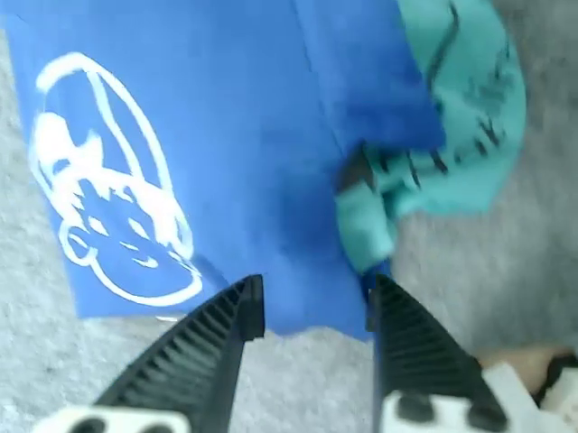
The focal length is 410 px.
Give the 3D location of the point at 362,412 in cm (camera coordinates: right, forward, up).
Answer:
(4.7, 25.7, -12.3)

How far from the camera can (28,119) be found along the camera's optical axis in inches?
9.90

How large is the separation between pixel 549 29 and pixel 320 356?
217 mm

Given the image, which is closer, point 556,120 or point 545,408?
point 556,120

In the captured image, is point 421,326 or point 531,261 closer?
point 421,326

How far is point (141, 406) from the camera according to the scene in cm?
7.8

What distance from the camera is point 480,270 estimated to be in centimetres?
22.6

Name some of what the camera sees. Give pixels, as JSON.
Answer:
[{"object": "blue shirt", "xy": [227, 135]}, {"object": "teal shirt", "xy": [461, 108]}]

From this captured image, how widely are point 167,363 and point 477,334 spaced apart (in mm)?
197

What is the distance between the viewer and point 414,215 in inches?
8.97

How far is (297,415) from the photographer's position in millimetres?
267

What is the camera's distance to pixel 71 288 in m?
0.280

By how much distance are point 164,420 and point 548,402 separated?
0.780ft

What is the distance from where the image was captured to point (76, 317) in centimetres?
28.7

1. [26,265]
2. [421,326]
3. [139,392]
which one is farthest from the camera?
[26,265]

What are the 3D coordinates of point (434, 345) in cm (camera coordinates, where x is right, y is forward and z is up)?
(3.5, 9.6, -3.0)

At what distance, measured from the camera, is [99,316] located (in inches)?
10.85

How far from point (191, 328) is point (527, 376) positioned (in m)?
0.220
